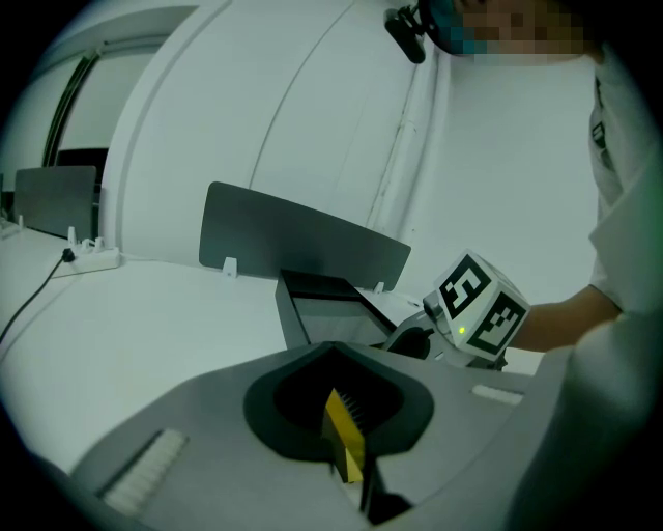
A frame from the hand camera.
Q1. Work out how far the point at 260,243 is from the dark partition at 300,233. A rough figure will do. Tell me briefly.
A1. The point at 260,243 and the dark partition at 300,233 sit about 5 in from each other.

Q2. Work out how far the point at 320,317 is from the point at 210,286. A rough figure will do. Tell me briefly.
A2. The point at 320,317 and the point at 210,286 sit about 11 in from each other.

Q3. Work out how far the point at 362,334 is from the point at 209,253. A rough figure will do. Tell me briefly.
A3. The point at 362,334 and the point at 209,253 sit about 17 in from each other.

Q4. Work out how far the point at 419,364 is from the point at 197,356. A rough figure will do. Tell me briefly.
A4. The point at 419,364 and the point at 197,356 sit about 11 in from each other.

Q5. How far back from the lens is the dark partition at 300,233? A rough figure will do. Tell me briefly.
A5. The dark partition at 300,233 has a depth from the camera of 18 in.

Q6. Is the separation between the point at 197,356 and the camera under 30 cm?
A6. yes

